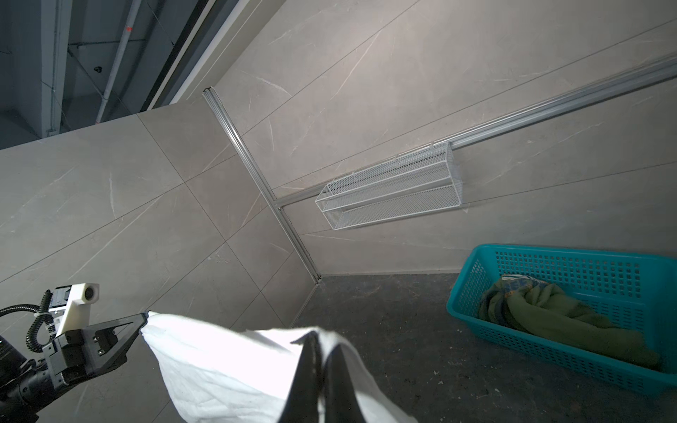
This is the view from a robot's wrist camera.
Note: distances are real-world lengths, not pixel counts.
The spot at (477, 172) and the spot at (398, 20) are 0.416 m apart.
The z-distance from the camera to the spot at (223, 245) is 0.920 m.
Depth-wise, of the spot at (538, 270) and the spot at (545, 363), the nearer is the spot at (545, 363).
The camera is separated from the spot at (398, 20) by 0.565 m.
